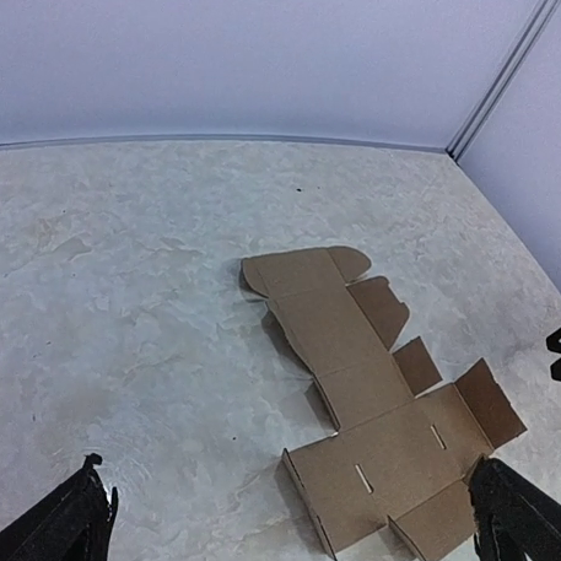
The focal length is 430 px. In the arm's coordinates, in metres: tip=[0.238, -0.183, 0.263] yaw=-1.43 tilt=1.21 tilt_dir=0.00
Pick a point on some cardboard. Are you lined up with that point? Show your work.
Cardboard: pixel (406, 446)
Where the gripper would land, going straight down: (174, 558)
Error right in the image: about 0.219 m
Error up in the image: about 0.116 m
Image right, in the arm's axes = (cos(yaw), sin(yaw)) = (cos(-1.43), sin(-1.43)) = (0.140, -0.990)
Image up, in the arm's axes = (-sin(yaw), cos(yaw)) = (0.990, 0.140)
Move = error right * image right + error up * image up = 0.219 * (0.140, -0.990) + 0.116 * (0.990, 0.140) = (0.146, -0.201) m
Goal = tip + move = (0.238, -0.183) + (0.146, -0.201) = (0.384, -0.384) m
Length of the move = sqrt(0.146^2 + (-0.201)^2) = 0.248 m
Lined up (within 0.02 m)? 0.248 >= 0.02, so no
